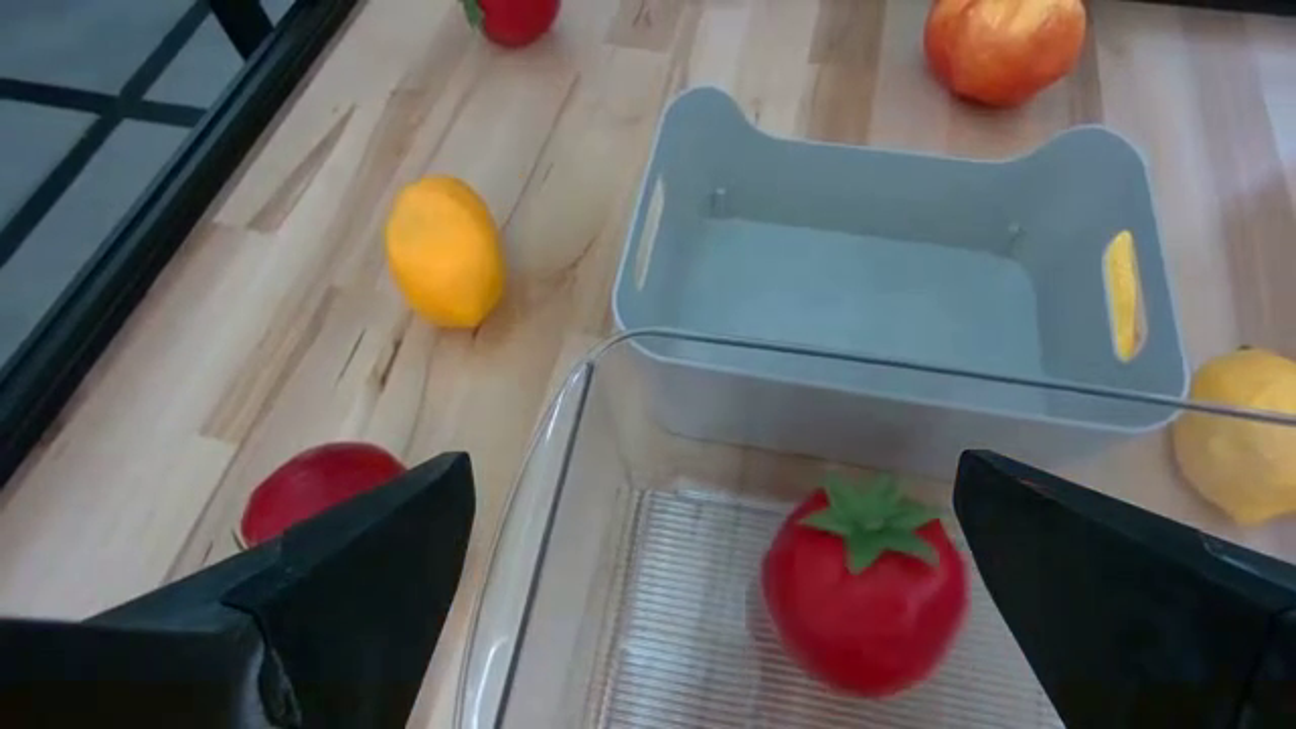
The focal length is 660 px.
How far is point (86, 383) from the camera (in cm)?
31.8
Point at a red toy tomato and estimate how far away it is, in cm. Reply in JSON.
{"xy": [861, 570], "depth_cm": 20.2}
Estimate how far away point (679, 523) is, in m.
0.28
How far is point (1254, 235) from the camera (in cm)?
33.6
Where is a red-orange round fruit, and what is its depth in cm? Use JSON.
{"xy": [1001, 43], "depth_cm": 34.4}
